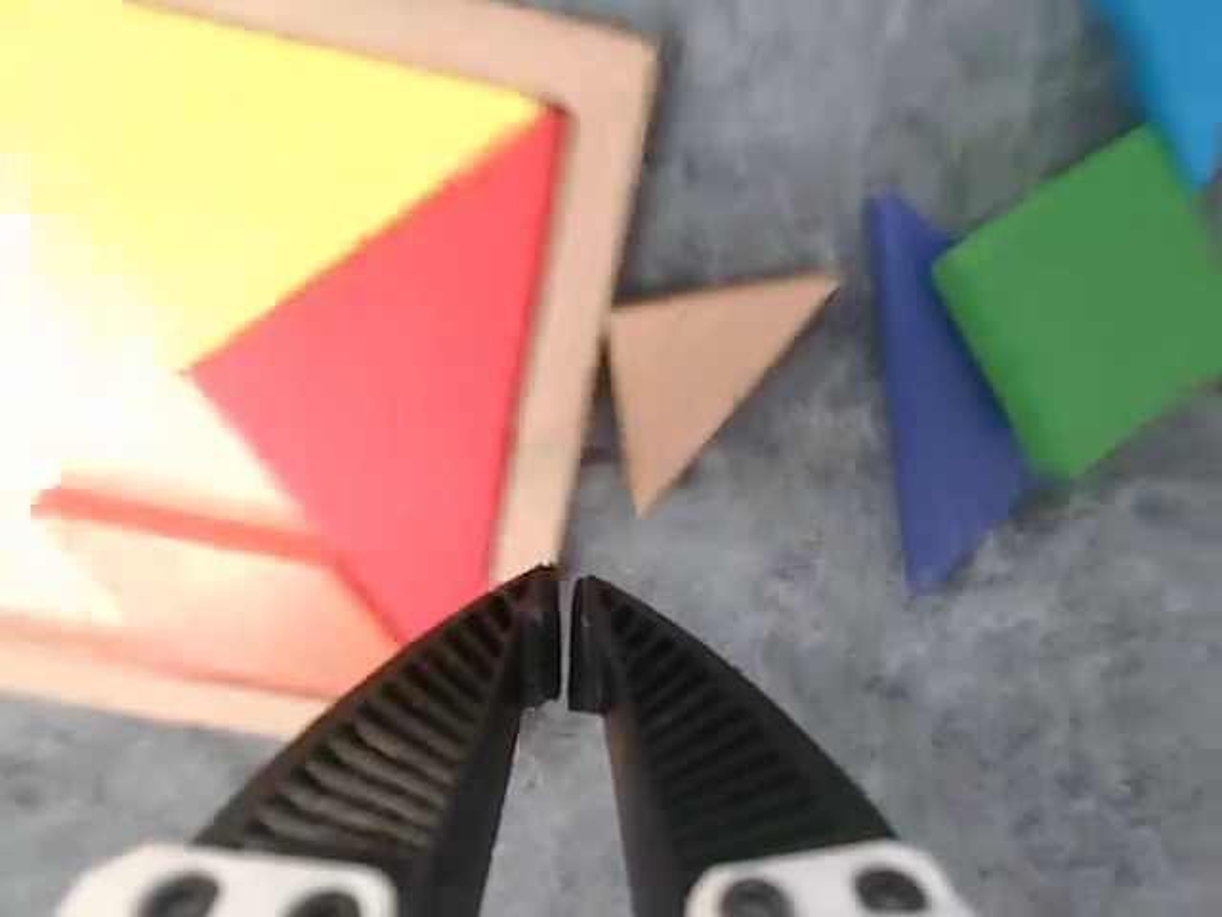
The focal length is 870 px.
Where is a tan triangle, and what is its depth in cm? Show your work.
Location: (692, 365)
Endpoints: (629, 304), (742, 401)
Size in the image = sqrt((742 - 629)**2 + (401 - 304)**2) = 149 px
Actual size ~ 2.3 cm
Depth = focal length * actual size / size in the image = 870 * 2.3 / 149 = 13.4 cm
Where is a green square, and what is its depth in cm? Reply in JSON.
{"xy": [1087, 295], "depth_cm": 11.9}
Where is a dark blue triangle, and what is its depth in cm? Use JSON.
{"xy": [936, 449], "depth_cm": 13.5}
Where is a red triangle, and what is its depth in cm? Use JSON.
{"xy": [411, 423], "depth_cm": 13.5}
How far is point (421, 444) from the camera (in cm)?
13.6
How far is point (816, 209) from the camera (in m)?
0.132
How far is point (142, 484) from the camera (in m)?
0.148
